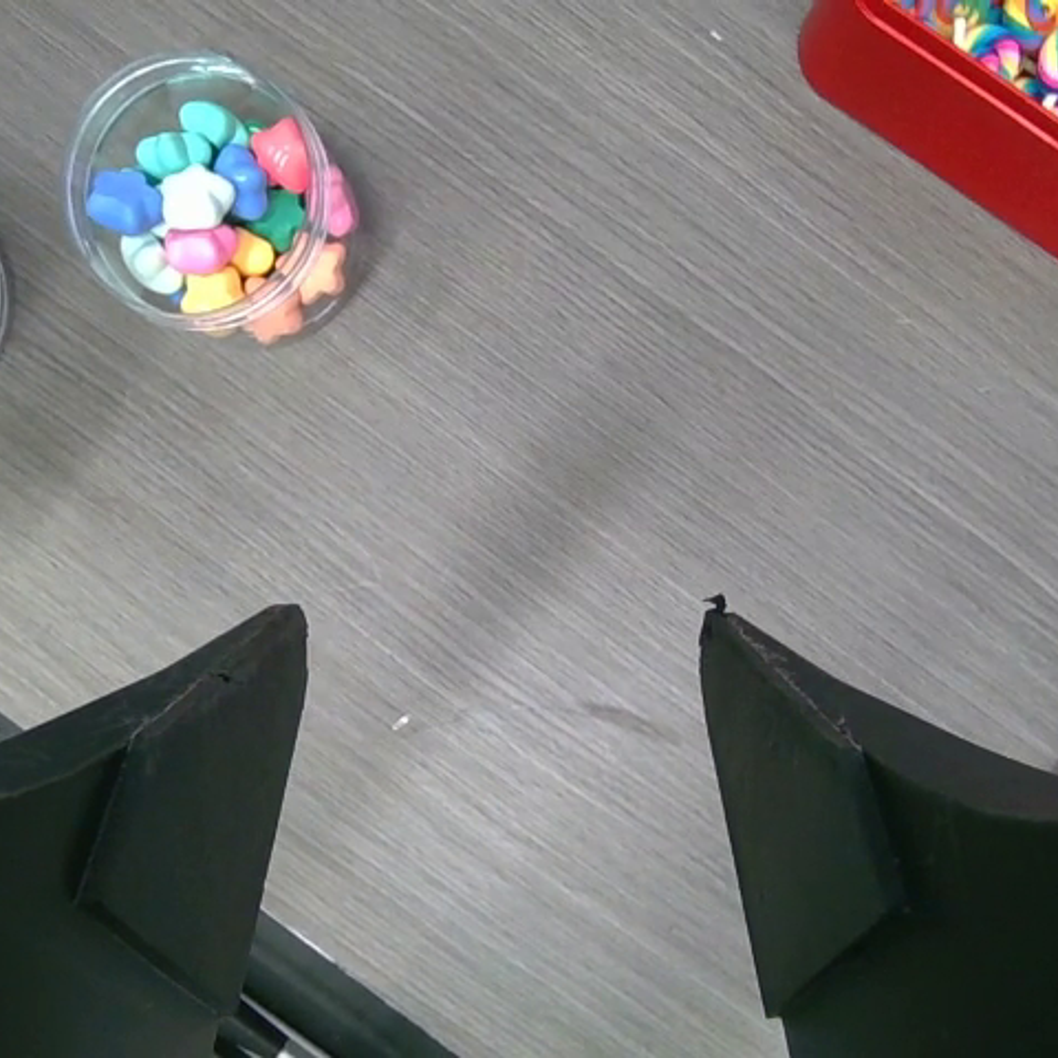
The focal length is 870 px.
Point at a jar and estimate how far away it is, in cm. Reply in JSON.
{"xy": [139, 104], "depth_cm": 27.7}
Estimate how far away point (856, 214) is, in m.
0.314
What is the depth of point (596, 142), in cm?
31.6
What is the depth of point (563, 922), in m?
0.336
